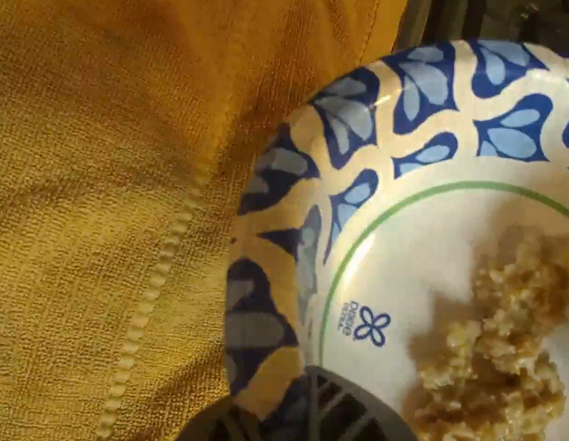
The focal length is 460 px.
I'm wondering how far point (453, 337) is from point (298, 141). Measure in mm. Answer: It comes to 106 mm.
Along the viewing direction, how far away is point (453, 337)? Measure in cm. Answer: It's 18.0 cm away.
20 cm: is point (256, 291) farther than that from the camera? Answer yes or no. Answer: no
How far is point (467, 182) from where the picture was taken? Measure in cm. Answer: 17.9 cm, roughly.
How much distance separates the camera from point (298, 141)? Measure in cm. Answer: Its depth is about 13.8 cm.
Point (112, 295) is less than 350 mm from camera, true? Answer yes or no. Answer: yes
